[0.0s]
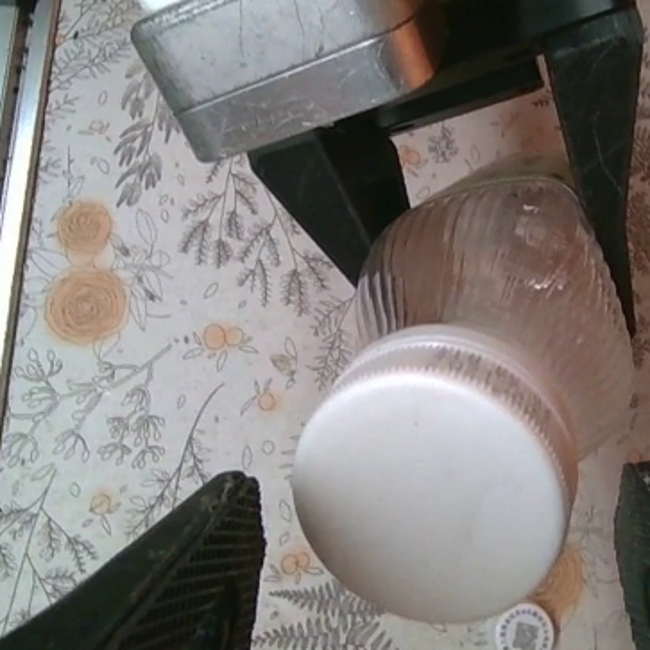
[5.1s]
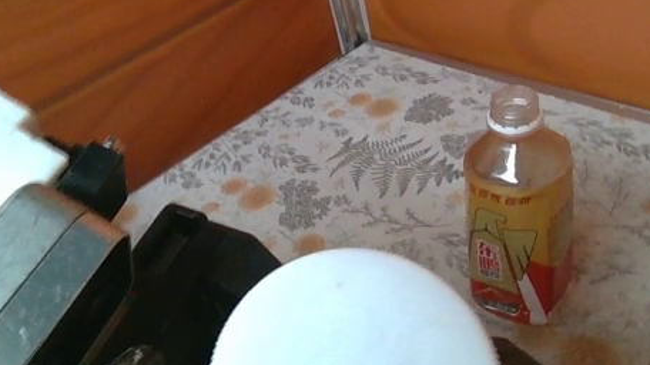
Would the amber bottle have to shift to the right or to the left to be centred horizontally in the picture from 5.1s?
Left.
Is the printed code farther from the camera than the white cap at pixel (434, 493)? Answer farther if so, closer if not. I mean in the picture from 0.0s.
Farther.
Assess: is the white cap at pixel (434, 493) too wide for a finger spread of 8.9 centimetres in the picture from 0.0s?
No.
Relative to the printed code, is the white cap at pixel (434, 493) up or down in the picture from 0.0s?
Up.
